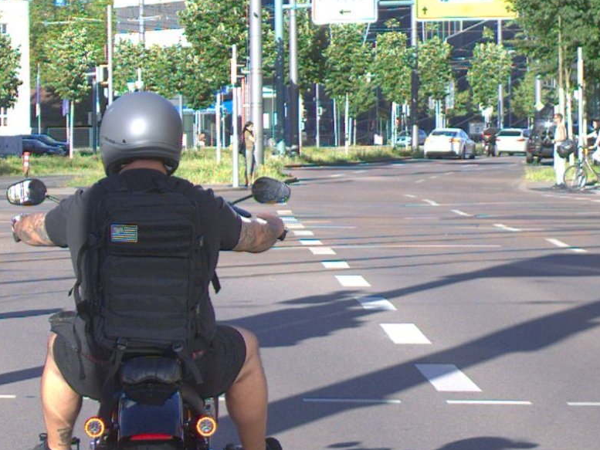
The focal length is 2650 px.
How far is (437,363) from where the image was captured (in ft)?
54.2

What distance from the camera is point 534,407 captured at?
1426cm

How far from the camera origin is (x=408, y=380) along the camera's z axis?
613 inches

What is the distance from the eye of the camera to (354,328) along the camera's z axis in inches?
747

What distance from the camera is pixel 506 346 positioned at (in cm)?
1785

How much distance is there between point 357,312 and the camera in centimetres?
2060

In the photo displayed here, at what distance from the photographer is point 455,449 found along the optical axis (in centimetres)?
1233

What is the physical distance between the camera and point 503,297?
73.1ft

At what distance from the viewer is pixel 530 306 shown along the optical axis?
21.1 metres
